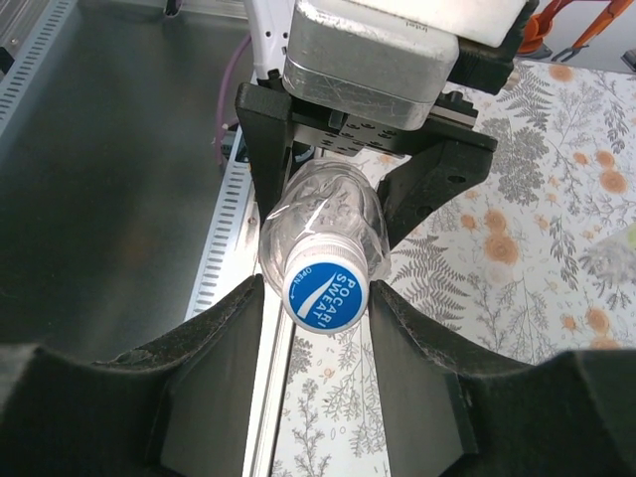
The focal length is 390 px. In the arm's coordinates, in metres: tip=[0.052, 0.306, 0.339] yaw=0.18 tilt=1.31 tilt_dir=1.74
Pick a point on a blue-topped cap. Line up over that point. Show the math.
Blue-topped cap: at (326, 289)
Going straight down, the gripper lands at: (315, 287)
Gap right in the picture: about 0.003 m
Gap up in the picture: about -0.007 m
Picture right, in the arm's axes = (cos(yaw), sin(yaw)) = (cos(0.18), sin(0.18)) = (0.984, 0.179)
Picture up, in the arm's axes = (-sin(yaw), cos(yaw)) = (-0.179, 0.984)
Move = gap right * picture right + gap up * picture up = 0.003 * (0.984, 0.179) + (-0.007) * (-0.179, 0.984) = (0.004, -0.006) m
New position = tip + move = (0.052, 0.306) + (0.004, -0.006) = (0.056, 0.300) m
Length of the move = sqrt(0.004^2 + (-0.006)^2) = 0.007 m
Lined up before moving (within 0.02 m)? 0.007 < 0.02, so yes
